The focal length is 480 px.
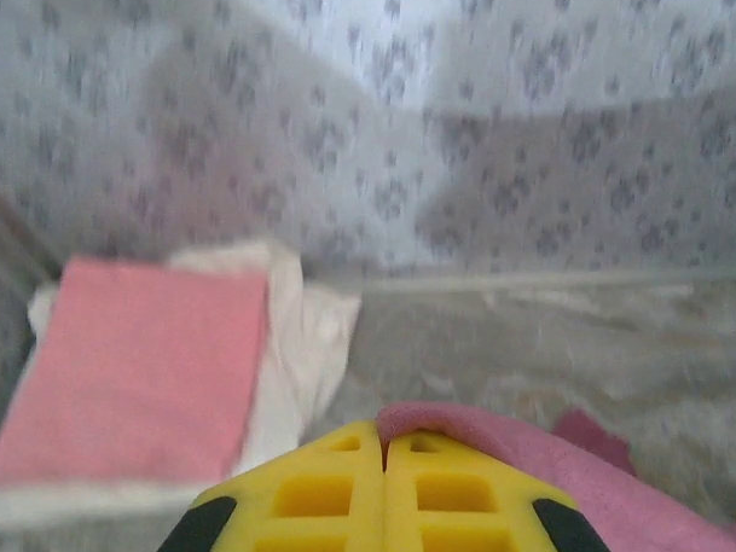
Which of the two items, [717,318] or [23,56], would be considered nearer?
[23,56]

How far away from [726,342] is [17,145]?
2.212 ft

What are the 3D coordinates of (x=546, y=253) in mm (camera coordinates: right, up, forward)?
(197, 25, 517)

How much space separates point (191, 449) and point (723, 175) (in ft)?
1.742

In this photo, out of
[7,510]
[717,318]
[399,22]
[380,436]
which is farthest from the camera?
[717,318]

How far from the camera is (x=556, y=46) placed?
0.341m

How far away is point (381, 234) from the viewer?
490 mm

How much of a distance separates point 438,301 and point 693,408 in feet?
0.822

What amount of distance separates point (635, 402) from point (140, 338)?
1.475 feet

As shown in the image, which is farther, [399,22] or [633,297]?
[633,297]

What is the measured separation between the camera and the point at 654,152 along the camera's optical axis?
0.414 m

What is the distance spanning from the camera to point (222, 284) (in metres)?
0.461

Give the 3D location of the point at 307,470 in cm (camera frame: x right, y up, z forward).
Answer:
(-0.9, -2.9, 7.2)

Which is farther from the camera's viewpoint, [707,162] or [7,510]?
[707,162]

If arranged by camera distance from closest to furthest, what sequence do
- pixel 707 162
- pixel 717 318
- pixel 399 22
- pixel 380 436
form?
pixel 380 436 < pixel 399 22 < pixel 707 162 < pixel 717 318

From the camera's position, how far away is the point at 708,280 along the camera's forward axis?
506 millimetres

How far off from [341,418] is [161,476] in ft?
0.491

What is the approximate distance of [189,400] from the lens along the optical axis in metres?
0.398

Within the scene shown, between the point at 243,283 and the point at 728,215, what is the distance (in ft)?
1.634

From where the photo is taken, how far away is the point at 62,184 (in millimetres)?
429

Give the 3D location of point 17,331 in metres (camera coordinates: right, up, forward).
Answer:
(-0.347, -0.055, 0.471)

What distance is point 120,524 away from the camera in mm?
374

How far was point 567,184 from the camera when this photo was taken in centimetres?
44.1
